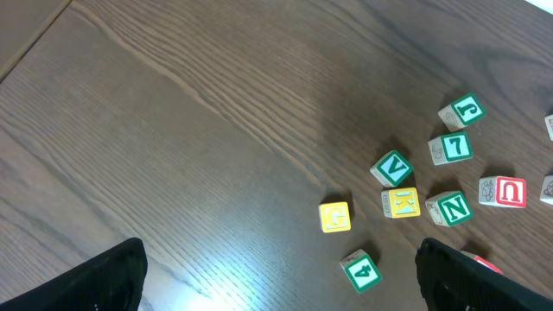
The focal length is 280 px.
Is distance camera to the surface at (x=238, y=55) smaller than 20 cm?
1: Yes
2: No
2

The surface at (x=284, y=231) — depth?
1: 34 cm
2: 64 cm
3: 9 cm
4: 17 cm
1

Is the surface at (x=297, y=215) more in the foreground than the surface at (x=105, y=285)?
1: Yes
2: No
2

Tell me how far into the scene the surface at (x=233, y=89) sits, measured from the camera.
1: 17 cm
2: 37 cm
3: 4 cm
4: 8 cm
2

What's the depth to the surface at (x=163, y=162)?
1: 18 cm
2: 36 cm
3: 9 cm
4: 4 cm
2

Could you estimate how far the surface at (x=408, y=259) is from the camera?
1: 32 cm
2: 187 cm
3: 104 cm
4: 58 cm
1

